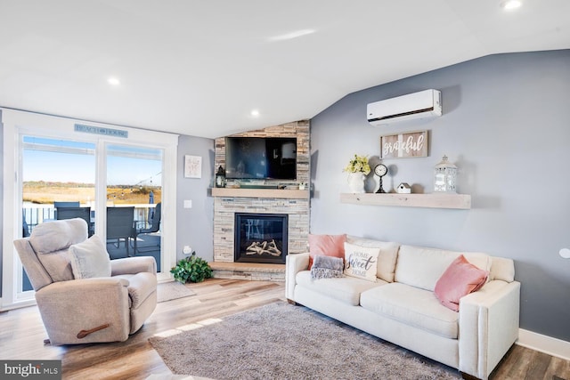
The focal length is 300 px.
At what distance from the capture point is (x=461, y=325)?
7.18 ft

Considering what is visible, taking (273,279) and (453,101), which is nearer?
(453,101)

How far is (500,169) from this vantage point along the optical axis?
281 cm

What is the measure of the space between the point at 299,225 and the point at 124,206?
2.53 metres

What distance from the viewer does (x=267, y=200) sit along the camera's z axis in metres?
4.75

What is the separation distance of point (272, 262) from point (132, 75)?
3186 millimetres

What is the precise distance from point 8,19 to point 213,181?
316 cm

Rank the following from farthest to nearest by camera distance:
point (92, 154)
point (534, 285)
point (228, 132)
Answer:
1. point (228, 132)
2. point (92, 154)
3. point (534, 285)

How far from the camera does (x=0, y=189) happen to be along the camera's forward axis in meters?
3.24

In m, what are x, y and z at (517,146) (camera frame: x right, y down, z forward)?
(2.09, -0.39, 2.73)

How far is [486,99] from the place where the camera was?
290cm

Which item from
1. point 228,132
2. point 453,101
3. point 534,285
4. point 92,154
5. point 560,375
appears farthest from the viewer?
point 228,132

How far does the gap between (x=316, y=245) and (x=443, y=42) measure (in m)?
2.40

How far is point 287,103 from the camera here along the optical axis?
12.9 feet

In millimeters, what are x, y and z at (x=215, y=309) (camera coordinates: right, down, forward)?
(-789, 1347, 3412)

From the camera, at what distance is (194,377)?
1396mm

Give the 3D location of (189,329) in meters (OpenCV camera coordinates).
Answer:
(-0.91, 1.34, 2.89)

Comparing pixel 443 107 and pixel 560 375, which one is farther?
pixel 443 107

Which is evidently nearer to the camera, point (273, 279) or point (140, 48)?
point (140, 48)

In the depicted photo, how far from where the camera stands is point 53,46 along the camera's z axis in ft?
7.66

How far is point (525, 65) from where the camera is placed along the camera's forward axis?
2.70 m

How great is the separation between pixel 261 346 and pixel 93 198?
116 inches

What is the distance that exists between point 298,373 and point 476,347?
127 centimetres
